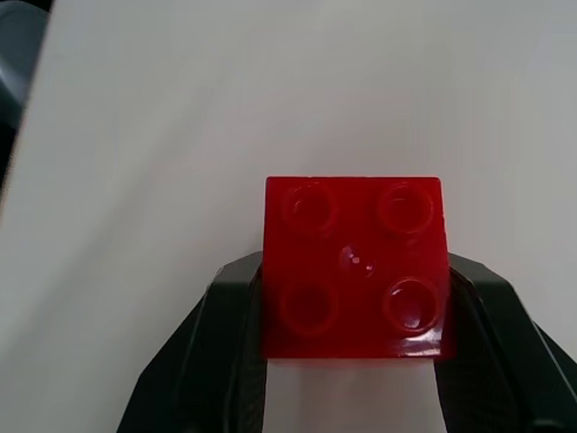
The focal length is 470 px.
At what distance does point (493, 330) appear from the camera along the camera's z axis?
6.4 cm

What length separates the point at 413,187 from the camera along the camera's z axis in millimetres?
80

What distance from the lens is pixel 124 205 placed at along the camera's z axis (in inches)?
5.39

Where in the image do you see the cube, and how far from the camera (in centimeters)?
(355, 265), 7.8 centimeters

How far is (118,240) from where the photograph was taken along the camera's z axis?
132mm

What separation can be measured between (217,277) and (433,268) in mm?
36

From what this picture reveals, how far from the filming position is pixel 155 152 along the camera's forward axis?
0.14 metres

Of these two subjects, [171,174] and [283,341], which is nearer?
[283,341]

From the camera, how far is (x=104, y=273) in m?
0.13

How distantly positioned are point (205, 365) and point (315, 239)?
28 mm

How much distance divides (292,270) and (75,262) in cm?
7.8

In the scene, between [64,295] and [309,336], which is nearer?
[309,336]

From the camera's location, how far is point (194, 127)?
14.7cm

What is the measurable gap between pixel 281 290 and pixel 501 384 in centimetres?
3.6

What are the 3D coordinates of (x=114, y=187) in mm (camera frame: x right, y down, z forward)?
(-50, -8, 140)

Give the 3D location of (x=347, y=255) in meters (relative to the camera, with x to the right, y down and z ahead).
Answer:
(0.010, 0.007, 0.079)

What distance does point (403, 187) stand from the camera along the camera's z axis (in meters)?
0.08

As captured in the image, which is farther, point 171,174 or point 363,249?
point 171,174
